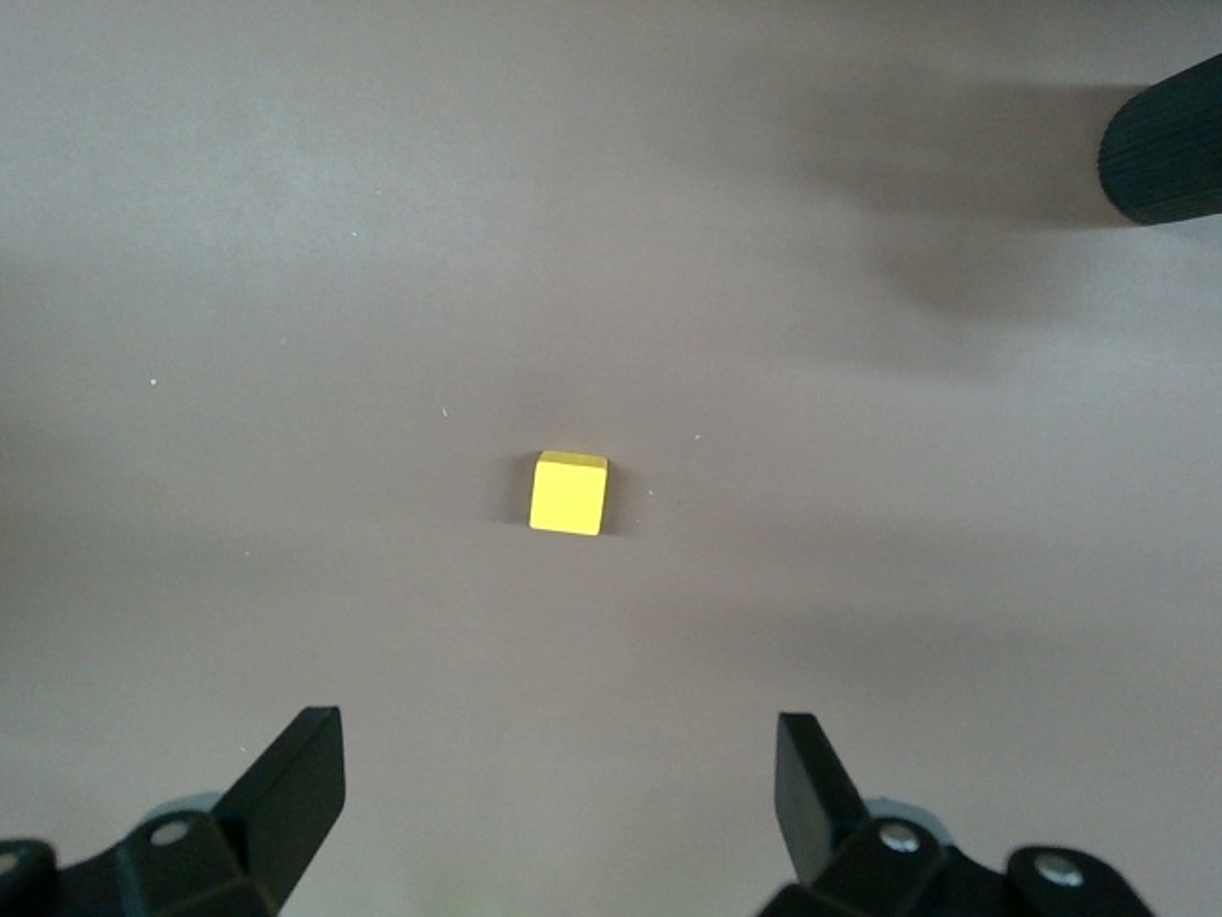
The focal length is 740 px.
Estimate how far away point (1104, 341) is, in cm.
54.8
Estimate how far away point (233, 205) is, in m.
0.53
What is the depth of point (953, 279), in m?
0.54
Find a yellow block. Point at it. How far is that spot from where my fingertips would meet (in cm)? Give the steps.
Where the fingertips would meet: at (567, 730), depth ≈ 16.4 cm
Yellow block: at (569, 482), depth ≈ 51.1 cm
Forward = object depth - fingertip depth = 51.1 - 16.4 = 34.7 cm
Right of the fingertips ≈ -2.1 cm
Down from the fingertips ≈ -4.5 cm
Straight-line distance = √(forward² + right² + down²) = √(34.7² + (-2.1)² + (-4.5)²) = 35.1 cm
